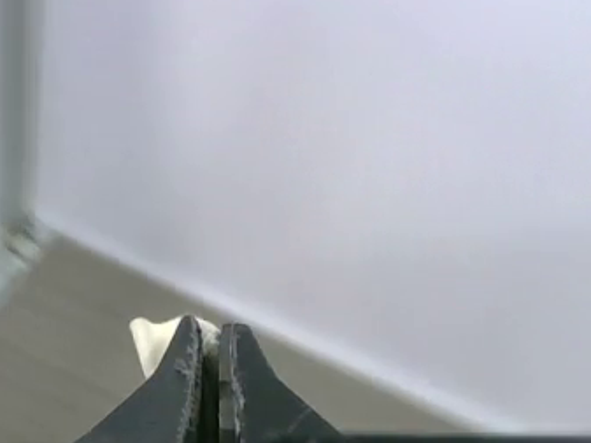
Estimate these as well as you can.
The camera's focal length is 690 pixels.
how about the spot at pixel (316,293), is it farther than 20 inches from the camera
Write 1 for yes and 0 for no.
1
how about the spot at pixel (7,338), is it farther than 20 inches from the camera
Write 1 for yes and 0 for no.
1
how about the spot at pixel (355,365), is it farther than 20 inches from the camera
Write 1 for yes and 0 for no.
1
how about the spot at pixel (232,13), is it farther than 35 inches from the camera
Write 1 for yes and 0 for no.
0
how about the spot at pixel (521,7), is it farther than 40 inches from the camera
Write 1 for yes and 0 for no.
0
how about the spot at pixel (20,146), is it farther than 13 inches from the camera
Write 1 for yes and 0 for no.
1
